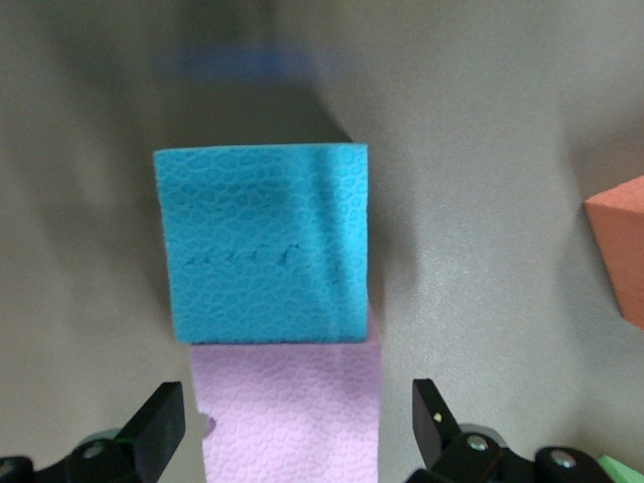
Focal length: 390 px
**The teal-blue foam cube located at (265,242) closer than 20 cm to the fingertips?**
Yes.

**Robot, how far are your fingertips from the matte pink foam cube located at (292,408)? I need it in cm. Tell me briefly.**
Approximately 4 cm.

